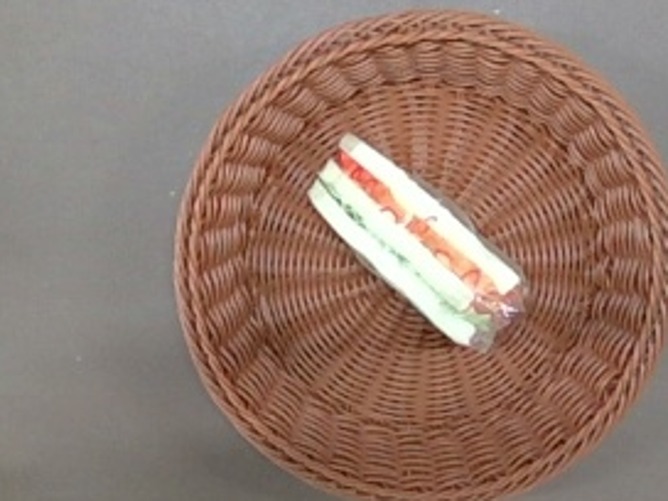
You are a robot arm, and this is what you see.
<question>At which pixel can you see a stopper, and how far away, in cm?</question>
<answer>no stopper in this image</answer>
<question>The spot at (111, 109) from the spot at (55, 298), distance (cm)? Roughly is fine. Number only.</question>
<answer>13</answer>
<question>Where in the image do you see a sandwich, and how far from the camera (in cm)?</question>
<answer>(418, 241), 51 centimeters</answer>
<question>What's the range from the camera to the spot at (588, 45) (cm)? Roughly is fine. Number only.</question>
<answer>58</answer>
